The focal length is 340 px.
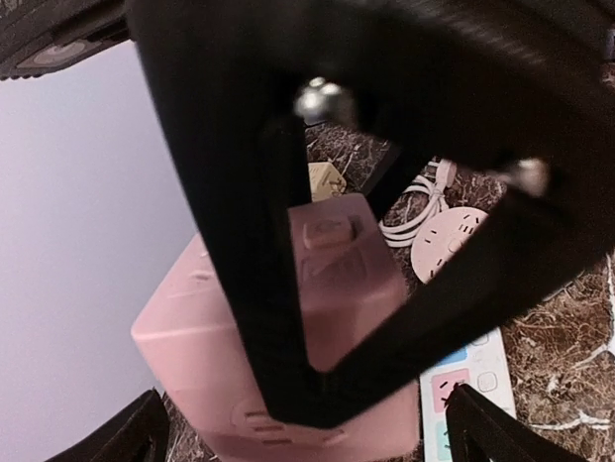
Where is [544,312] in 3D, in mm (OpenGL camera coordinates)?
(220, -76, -258)

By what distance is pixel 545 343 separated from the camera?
242 mm

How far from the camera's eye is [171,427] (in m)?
0.447

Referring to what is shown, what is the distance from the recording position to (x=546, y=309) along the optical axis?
0.845 ft

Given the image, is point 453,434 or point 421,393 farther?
point 421,393

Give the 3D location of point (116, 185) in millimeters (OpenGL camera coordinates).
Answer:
(-320, 76, -505)

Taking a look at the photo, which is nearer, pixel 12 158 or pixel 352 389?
pixel 352 389

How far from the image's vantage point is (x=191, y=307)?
7.0cm

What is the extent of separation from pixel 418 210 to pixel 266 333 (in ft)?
1.292

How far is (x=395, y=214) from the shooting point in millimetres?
436

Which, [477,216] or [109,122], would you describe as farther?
[109,122]

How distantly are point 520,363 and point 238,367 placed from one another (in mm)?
287

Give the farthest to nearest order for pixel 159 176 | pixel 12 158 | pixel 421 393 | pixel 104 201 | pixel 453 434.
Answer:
pixel 159 176 → pixel 104 201 → pixel 12 158 → pixel 421 393 → pixel 453 434

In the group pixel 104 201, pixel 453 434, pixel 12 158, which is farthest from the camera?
pixel 104 201

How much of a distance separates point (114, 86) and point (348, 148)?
436 millimetres

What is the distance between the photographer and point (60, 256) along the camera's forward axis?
0.429m

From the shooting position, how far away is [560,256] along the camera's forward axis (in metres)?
0.035

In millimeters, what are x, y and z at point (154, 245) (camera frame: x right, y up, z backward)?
(-266, -25, -552)

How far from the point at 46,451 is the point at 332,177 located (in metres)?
0.651

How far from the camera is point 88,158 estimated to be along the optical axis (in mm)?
468

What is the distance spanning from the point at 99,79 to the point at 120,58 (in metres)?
0.061

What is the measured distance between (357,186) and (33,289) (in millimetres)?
528

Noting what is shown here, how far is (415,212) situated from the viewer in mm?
418
